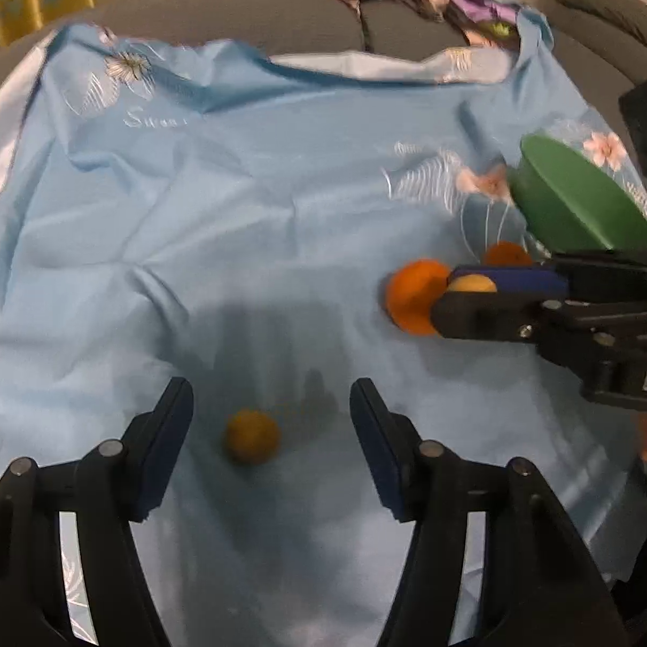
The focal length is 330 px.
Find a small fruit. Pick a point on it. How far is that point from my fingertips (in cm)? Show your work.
Where the fingertips would meet: at (275, 387), depth ≈ 13.1 cm
Small fruit: at (250, 437), depth ≈ 13.6 cm
Forward = object depth - fingertip depth = 13.6 - 13.1 = 0.5 cm
Right of the fingertips ≈ -1.1 cm
Down from the fingertips ≈ 2.5 cm
Total distance = √(forward² + right² + down²) = √(0.5² + (-1.1)² + 2.5²) = 2.8 cm
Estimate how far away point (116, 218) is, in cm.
24.6
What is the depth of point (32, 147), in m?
0.291
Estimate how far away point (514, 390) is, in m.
0.163
